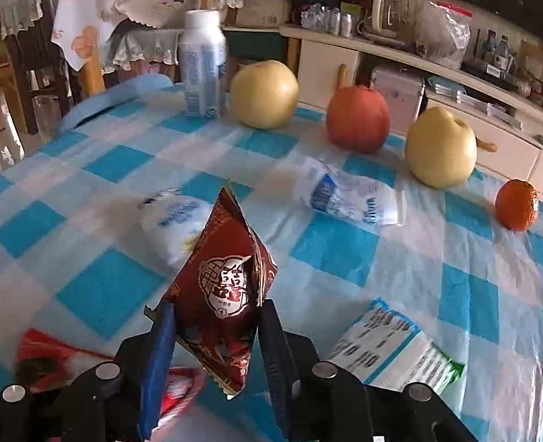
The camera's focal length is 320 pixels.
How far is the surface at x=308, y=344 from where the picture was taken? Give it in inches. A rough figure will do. 4 in.
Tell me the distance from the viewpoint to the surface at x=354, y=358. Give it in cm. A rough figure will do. 14 cm.
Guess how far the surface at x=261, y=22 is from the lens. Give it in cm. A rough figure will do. 130 cm.
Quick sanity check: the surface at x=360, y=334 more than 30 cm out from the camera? No.
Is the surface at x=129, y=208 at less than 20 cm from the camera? No.
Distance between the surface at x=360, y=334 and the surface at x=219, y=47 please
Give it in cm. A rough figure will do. 33 cm.
